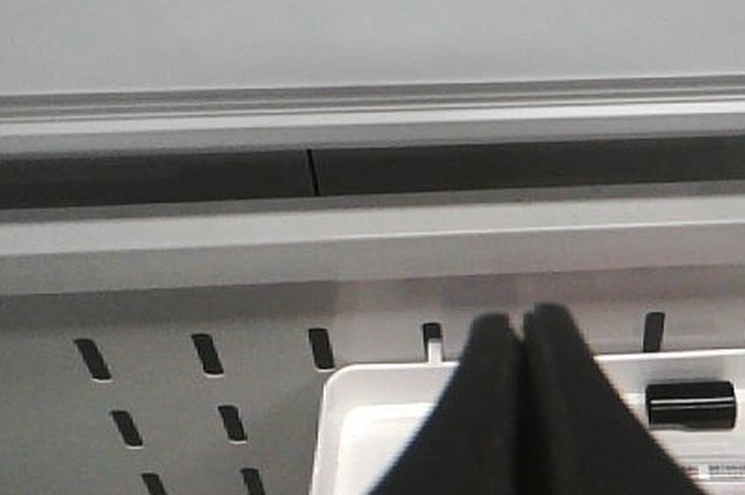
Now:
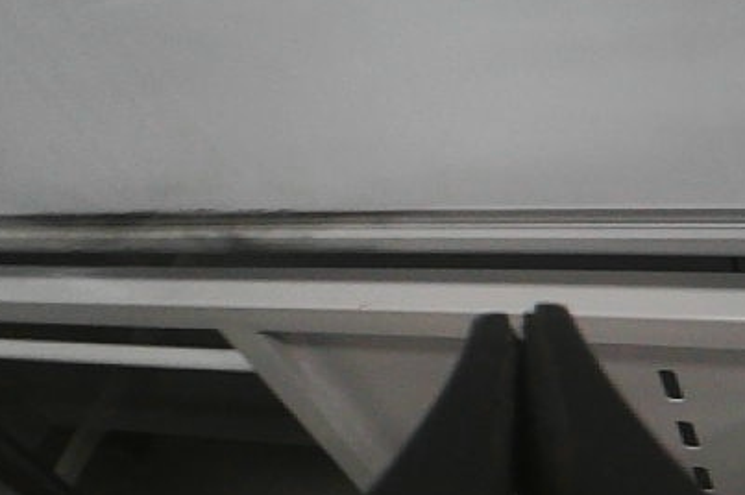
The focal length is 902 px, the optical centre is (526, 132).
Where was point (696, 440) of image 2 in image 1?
[242, 430]
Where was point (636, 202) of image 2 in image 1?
[140, 83]
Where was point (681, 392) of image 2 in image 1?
[220, 364]
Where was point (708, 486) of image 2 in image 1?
[262, 494]
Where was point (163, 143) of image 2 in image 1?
out of view
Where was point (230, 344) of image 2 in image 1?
out of view
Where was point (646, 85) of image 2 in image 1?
out of view
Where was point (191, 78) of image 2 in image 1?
out of view
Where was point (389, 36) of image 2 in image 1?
out of view
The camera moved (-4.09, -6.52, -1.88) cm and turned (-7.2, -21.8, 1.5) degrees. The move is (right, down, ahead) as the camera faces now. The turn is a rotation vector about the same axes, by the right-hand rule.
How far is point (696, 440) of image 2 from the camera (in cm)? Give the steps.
In image 1: (242, 430)
Lens distortion: small
With the camera's turn undone = (242, 430) rotated by (7.2, 21.8, -1.5) degrees = (604, 300)
Shift in y = 300 - 440 = -140 px
Pixels from centre = 300 - 132 = 168 px
Depth = (focal length * move down - pixels from centre * move ahead) / shift = (902 * (-6.52) - 168 * (-1.88)) / (-140) = (-5881.04 - (-315.84)) / (-140) = -5565.2 / (-140) = 39.8 cm
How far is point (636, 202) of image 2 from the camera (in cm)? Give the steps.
In image 1: (140, 83)
Lens distortion: small
With the camera's turn undone = (140, 83) rotated by (7.2, 21.8, -1.5) degrees = (500, -19)
Shift in y = -19 - 202 = -221 px
Pixels from centre = -19 - 132 = -151 px
Depth = (focal length * move down - pixels from centre * move ahead) / shift = (902 * (-6.52) - (-151) * (-1.88)) / (-221) = (-5881.04 - 283.88) / (-221) = -6164.92 / (-221) = 27.9 cm
